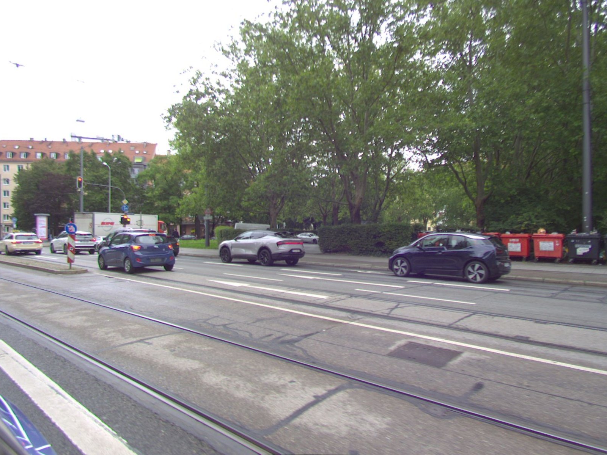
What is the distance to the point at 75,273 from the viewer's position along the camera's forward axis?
13511 mm

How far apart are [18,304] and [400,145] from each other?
1477cm

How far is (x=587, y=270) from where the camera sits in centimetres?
1369

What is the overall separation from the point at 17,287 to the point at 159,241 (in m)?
4.75

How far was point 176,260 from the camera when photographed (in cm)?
1428

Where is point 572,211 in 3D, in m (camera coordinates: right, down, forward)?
(14.51, -0.82, 20.09)

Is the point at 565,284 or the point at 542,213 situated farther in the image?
the point at 542,213

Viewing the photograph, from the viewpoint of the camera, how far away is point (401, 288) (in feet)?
32.0

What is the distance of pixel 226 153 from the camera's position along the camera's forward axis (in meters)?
33.3

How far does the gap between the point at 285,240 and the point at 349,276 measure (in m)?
4.63

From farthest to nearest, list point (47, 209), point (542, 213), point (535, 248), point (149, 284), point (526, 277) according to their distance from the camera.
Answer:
point (47, 209) > point (542, 213) > point (535, 248) > point (526, 277) > point (149, 284)

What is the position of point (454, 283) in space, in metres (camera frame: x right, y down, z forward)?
(4.53, 1.63, 11.25)

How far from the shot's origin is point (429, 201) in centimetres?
7298

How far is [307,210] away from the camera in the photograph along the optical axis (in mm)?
59281

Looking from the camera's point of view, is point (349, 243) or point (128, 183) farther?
point (128, 183)

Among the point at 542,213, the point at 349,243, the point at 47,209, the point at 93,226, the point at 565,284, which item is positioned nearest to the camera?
the point at 565,284

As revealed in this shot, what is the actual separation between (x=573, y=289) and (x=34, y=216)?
239 ft

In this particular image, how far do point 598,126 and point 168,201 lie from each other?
64875 millimetres

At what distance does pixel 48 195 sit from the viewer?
62609 millimetres

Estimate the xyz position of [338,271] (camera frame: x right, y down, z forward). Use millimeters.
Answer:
(1429, 1739, 15321)

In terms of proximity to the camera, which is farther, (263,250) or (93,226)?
(93,226)

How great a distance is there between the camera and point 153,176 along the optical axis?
70596mm

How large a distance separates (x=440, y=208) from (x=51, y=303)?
255 feet
